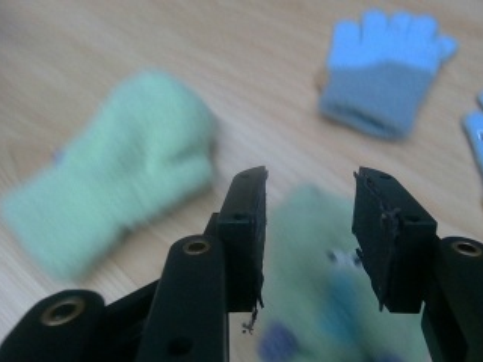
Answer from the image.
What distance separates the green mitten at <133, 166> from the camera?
about 16.4 cm
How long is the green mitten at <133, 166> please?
about 10.9 cm
